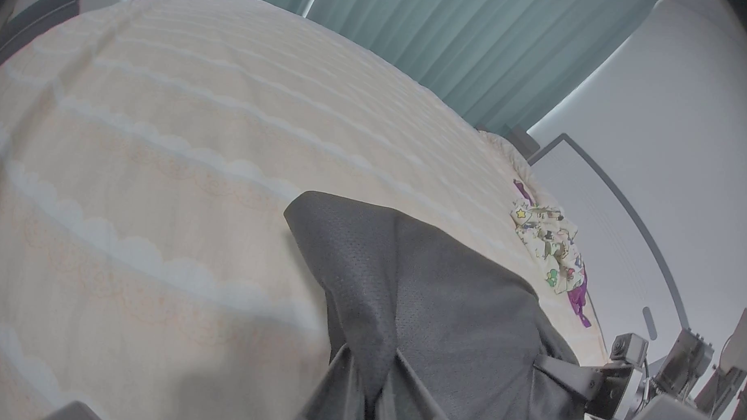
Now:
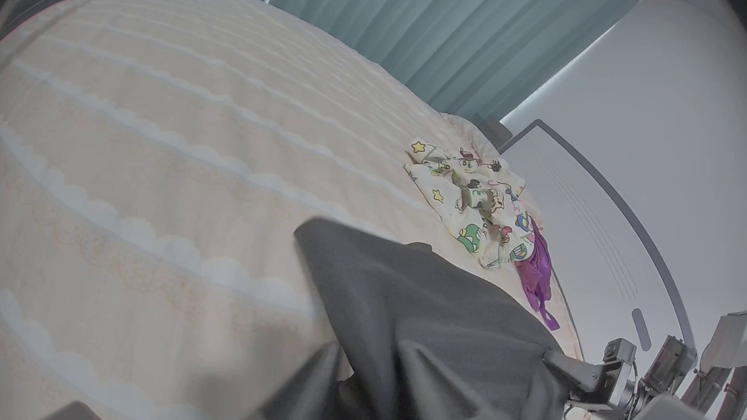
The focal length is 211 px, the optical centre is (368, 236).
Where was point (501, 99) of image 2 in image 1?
[528, 111]
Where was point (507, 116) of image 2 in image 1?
[533, 127]
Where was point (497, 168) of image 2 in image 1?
[561, 218]
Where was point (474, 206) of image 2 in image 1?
[552, 254]
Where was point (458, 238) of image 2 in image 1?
[547, 279]
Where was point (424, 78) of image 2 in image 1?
[459, 94]
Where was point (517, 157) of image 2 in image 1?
[546, 170]
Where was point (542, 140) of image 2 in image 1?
[568, 154]
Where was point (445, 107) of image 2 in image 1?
[477, 121]
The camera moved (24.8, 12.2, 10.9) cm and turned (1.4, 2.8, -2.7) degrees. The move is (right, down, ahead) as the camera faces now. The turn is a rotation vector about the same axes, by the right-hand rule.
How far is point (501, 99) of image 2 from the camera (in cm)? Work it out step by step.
In image 1: (528, 111)
Lens distortion: too large to triangulate
Estimated depth ≈ 124.1 cm
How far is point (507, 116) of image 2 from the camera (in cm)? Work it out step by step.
In image 1: (533, 127)
Lens distortion: too large to triangulate
Estimated depth ≈ 127.5 cm
